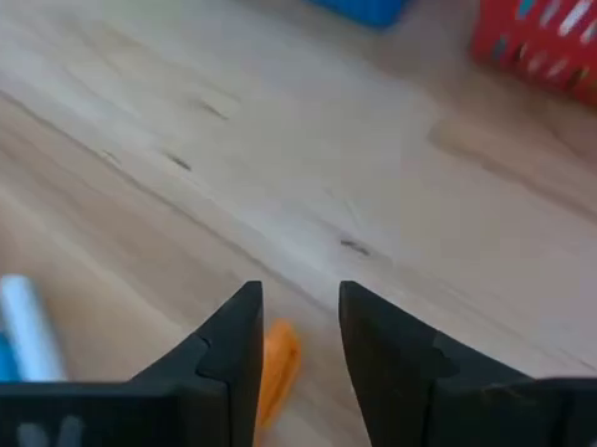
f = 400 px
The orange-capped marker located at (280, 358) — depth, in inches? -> I'd say 5.1 inches.
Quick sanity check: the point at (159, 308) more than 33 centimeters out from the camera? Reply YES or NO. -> NO.
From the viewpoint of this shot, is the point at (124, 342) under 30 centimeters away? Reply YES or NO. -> YES.
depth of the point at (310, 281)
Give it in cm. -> It's 14.5 centimeters away.
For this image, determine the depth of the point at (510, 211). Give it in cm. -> It's about 15.3 centimeters away.
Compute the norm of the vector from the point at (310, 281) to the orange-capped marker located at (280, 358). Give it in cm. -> 2.9 centimeters
